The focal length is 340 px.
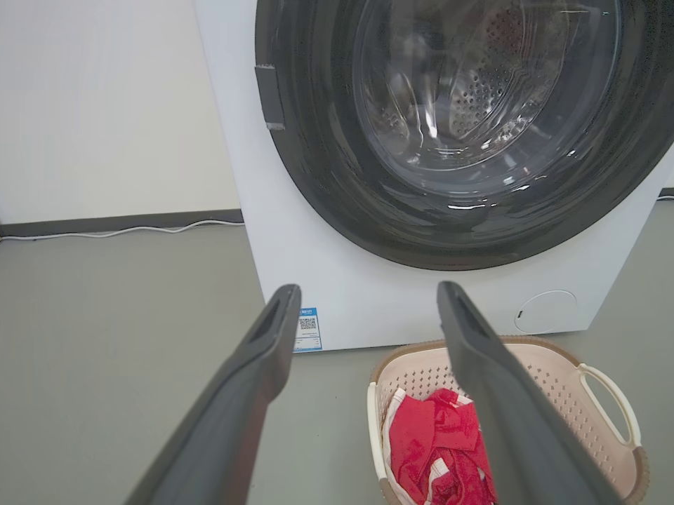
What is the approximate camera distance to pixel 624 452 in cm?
33.3

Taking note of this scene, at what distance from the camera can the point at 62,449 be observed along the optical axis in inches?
19.33

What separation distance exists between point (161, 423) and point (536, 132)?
0.67 metres

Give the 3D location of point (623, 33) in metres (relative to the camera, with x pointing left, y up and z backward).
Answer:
(-0.304, 0.237, -0.337)

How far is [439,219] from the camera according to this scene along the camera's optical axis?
441 mm

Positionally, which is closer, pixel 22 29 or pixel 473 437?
pixel 473 437

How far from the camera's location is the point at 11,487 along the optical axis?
1.454ft

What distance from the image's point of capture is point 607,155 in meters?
0.40

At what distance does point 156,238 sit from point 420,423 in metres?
0.85

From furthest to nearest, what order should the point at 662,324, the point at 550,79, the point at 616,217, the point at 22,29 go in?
the point at 22,29 → the point at 662,324 → the point at 616,217 → the point at 550,79

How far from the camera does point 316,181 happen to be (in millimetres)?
409

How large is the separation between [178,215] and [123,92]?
307 millimetres

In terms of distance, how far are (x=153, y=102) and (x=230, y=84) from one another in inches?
22.15

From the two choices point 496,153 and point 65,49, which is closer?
point 496,153

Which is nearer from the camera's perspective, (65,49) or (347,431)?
(347,431)

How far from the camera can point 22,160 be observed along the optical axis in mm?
892

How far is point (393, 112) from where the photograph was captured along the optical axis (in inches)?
15.84

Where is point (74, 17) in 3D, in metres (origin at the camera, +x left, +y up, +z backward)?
(0.515, 0.463, -0.724)

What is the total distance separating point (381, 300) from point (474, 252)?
15.7cm

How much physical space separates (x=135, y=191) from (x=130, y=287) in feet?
0.89

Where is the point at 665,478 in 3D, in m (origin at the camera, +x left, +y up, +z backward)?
(-0.456, -0.316, -0.403)

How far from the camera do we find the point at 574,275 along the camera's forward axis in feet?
1.69

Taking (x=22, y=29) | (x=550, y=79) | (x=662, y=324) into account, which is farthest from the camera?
(x=22, y=29)
